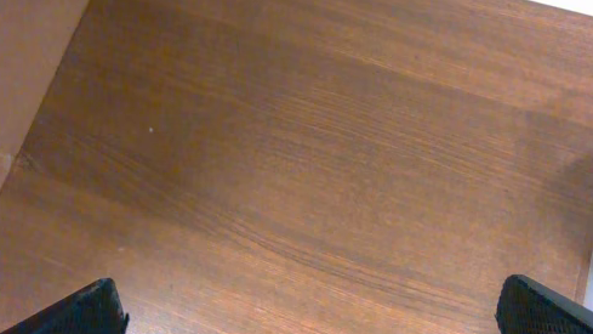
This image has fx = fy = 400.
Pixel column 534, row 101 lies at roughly 472 mm from the camera.
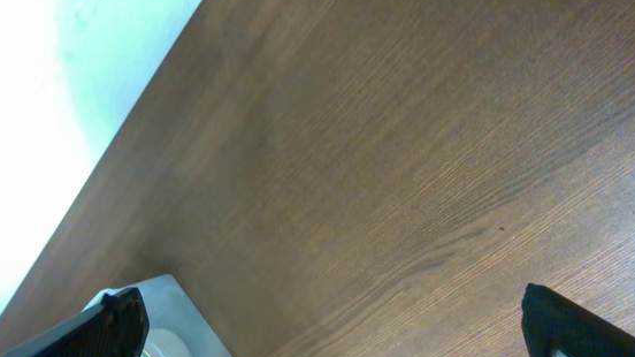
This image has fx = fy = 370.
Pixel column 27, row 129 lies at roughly 461 mm from the camera.
